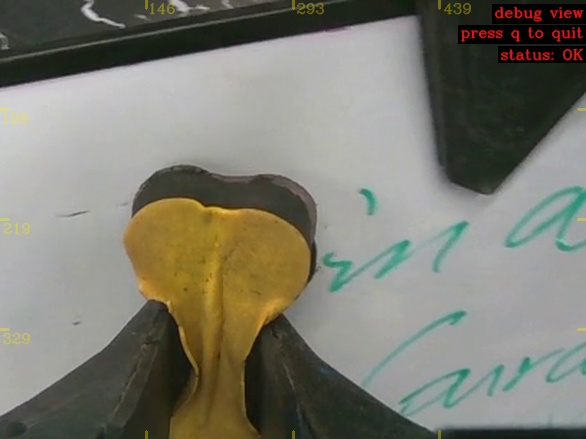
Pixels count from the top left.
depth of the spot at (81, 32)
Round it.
about 28 cm
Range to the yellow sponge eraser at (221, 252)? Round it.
about 11 cm
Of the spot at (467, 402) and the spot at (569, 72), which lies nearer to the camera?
the spot at (569, 72)
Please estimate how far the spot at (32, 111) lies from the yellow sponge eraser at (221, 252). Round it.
about 4 cm
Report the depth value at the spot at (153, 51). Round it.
about 11 cm
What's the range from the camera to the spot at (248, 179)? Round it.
about 12 cm
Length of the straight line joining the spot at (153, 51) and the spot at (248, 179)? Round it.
about 3 cm
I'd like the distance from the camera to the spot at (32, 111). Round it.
about 11 cm
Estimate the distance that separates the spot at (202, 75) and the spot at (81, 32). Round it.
about 19 cm
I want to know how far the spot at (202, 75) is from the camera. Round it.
about 12 cm
